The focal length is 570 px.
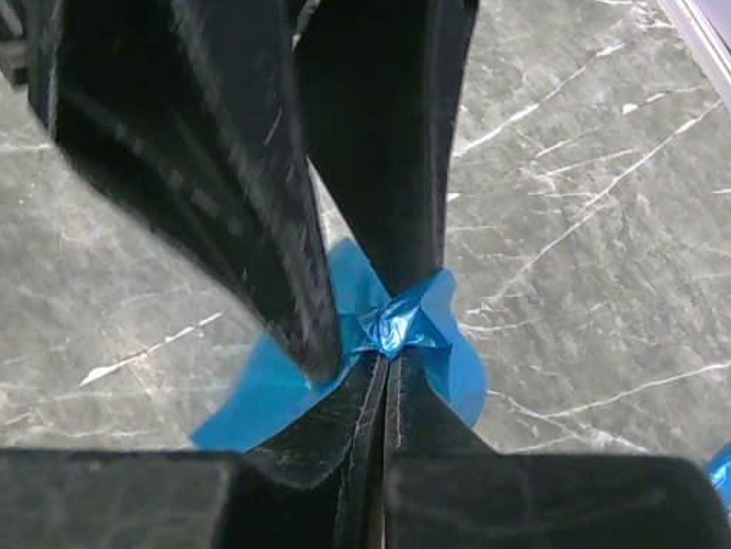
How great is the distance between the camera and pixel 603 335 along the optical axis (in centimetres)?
45.9

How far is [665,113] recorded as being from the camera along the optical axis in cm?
50.2

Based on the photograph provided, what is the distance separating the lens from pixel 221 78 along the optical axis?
0.088m

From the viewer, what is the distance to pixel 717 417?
0.449 metres

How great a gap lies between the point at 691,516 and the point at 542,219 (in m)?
0.469

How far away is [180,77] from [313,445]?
2.78 inches

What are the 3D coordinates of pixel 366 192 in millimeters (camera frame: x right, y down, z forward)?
(1, -21, 150)

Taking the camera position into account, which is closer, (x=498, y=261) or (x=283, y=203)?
(x=283, y=203)

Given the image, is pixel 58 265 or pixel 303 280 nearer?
pixel 303 280

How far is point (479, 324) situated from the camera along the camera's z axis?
17.93 inches

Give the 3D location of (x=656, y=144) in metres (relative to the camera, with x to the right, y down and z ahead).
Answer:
(0.265, -0.118, 0.495)

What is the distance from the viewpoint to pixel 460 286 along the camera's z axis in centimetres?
46.0

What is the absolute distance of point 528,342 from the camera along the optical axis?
17.88 inches

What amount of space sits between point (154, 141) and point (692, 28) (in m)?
0.581

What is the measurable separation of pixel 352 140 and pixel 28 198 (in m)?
0.406

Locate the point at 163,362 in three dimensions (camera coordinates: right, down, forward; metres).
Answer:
(-0.152, 0.066, 0.439)

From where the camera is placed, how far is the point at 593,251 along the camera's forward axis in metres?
0.473

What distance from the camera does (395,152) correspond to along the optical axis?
137 millimetres

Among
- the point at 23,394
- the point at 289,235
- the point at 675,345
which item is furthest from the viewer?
the point at 675,345

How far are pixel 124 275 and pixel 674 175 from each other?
1.554ft

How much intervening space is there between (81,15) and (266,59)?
3.1cm

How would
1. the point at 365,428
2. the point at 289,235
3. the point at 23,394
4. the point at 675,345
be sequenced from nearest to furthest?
the point at 365,428, the point at 289,235, the point at 23,394, the point at 675,345

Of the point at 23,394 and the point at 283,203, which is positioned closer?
the point at 283,203
